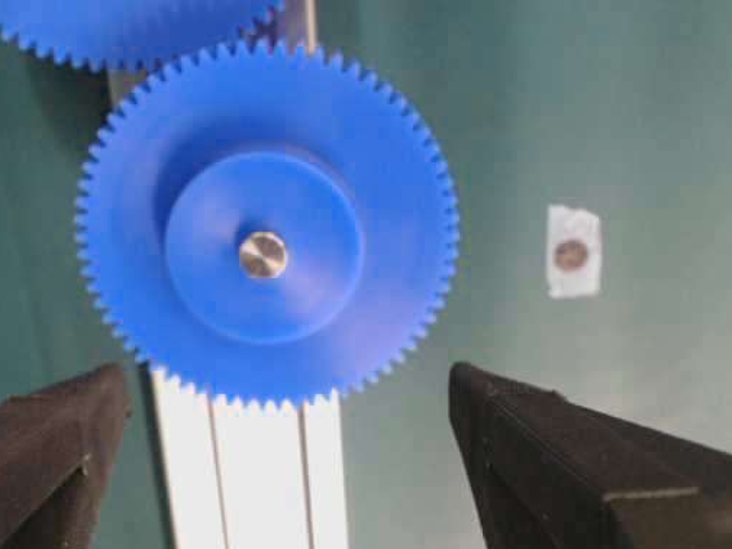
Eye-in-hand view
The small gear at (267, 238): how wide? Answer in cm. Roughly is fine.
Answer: 10 centimeters wide.
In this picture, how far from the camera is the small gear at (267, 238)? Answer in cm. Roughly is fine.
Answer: The camera is 23 centimeters from the small gear at (267, 238).
